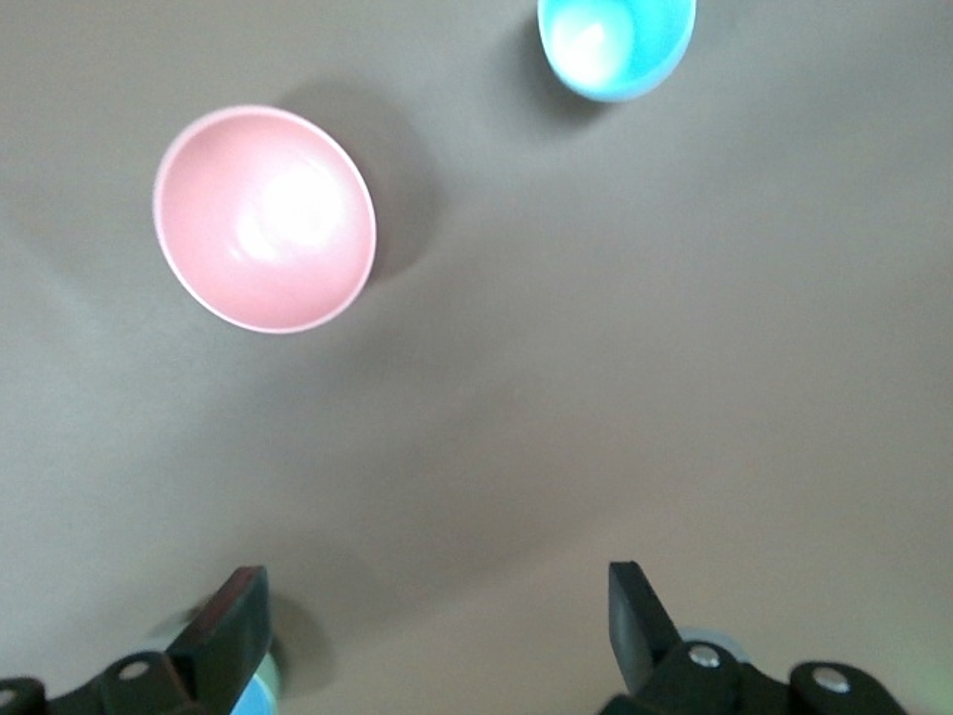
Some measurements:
tool-frame move to the blue bowl at (614, 51) ... right 10 cm, up 23 cm and forward 22 cm
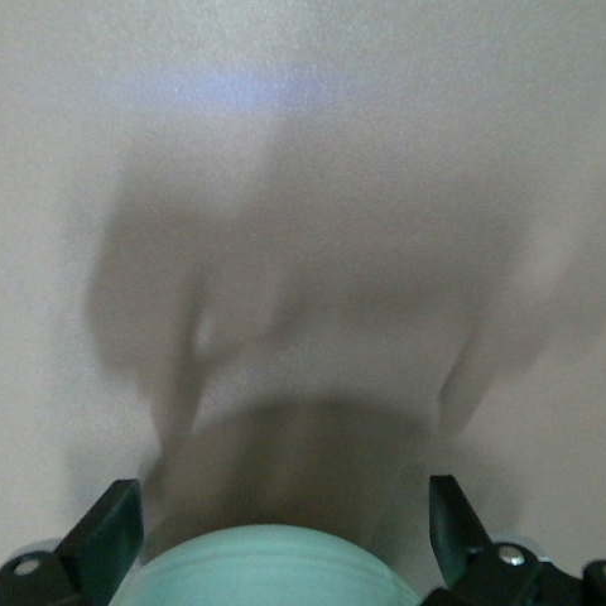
tool-frame move to the green bowl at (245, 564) ... left 1 cm, down 1 cm and back 3 cm
